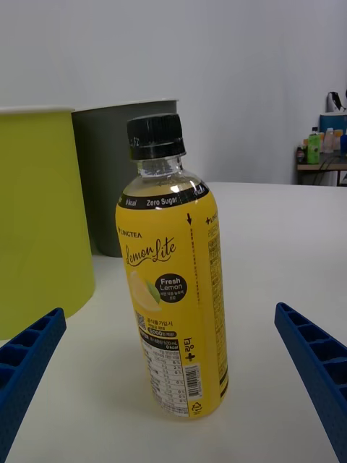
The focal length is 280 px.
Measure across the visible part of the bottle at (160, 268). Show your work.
Real size: about 5.8 cm
Opposite edges: (126, 274), (220, 258)
Size in pixels = sqrt((220 - 126)^2 + (274 - 258)^2) = 95 px
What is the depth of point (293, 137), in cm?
154.4
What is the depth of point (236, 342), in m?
0.272
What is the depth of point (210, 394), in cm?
20.0
